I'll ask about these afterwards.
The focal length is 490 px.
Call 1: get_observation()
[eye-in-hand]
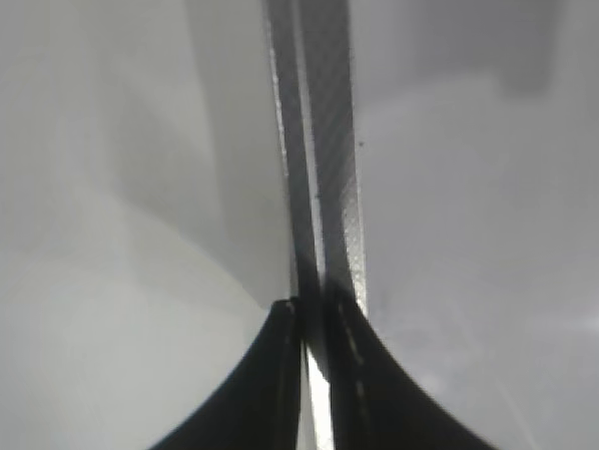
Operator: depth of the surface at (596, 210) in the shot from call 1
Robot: About 132 millimeters
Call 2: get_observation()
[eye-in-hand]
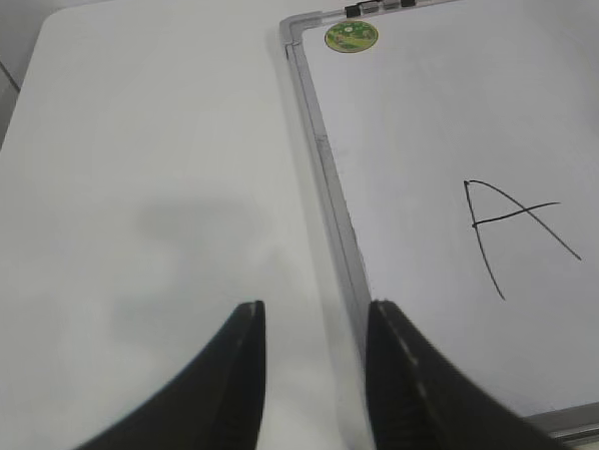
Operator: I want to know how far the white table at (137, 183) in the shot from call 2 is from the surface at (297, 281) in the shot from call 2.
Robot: About 177 millimeters
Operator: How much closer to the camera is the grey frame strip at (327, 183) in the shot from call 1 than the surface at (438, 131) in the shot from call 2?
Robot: 301 millimeters
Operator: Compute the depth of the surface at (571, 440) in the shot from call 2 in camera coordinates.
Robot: About 288 millimeters
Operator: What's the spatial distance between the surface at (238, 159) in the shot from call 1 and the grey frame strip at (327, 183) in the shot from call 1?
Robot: About 24 millimeters
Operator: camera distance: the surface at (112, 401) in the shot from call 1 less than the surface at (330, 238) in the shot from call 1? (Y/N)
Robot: N
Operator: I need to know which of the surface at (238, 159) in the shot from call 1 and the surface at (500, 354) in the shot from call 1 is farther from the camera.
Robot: The surface at (500, 354) in the shot from call 1
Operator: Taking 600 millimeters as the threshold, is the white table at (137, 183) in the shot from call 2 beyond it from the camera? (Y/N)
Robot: N
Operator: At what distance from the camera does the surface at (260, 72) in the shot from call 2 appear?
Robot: About 509 millimeters
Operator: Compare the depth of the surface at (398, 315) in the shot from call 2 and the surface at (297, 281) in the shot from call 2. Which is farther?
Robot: The surface at (297, 281) in the shot from call 2
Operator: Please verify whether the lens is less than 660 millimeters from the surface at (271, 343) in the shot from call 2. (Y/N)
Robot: Y
